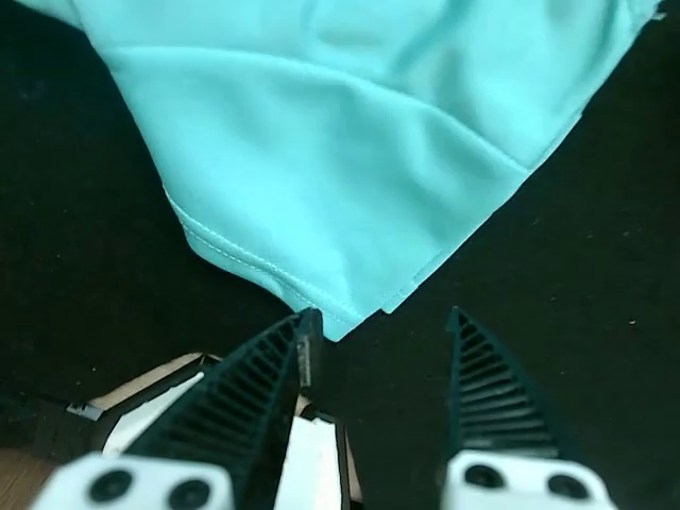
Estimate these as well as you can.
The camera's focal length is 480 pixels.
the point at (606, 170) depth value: 0.18 metres
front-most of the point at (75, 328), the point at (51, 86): The point at (51, 86)
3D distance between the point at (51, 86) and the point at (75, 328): 0.10 metres
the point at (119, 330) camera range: 0.20 metres
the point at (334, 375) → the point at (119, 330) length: 0.09 metres
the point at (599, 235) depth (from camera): 0.19 metres
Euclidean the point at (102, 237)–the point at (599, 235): 0.19 metres
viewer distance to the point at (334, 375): 0.21 metres
